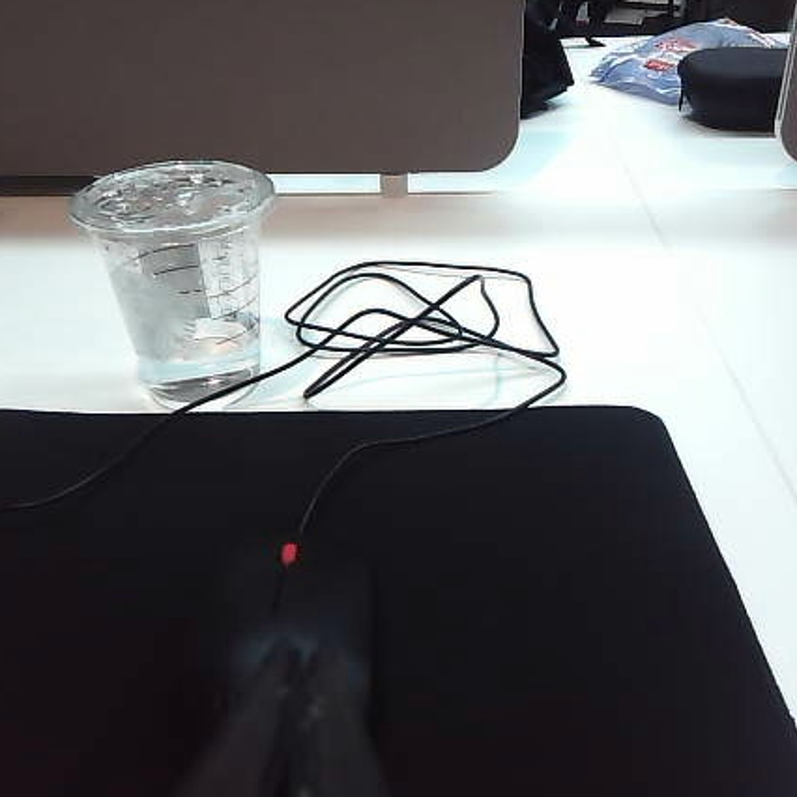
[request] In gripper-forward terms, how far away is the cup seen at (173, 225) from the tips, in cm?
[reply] Something like 28.0 cm.
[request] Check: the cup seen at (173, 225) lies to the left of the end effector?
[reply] yes
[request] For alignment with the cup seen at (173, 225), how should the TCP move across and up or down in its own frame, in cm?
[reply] Move the gripper 9.1 cm to the left and 6.8 cm down.
